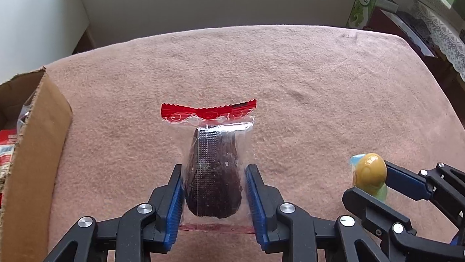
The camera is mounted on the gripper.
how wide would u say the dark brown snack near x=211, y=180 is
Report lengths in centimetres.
approx. 2.6 cm
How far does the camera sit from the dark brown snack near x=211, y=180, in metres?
approx. 0.089 m
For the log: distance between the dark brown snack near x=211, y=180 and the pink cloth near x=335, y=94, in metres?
approx. 0.181 m
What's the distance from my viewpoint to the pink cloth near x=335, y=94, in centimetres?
approx. 19.6 cm
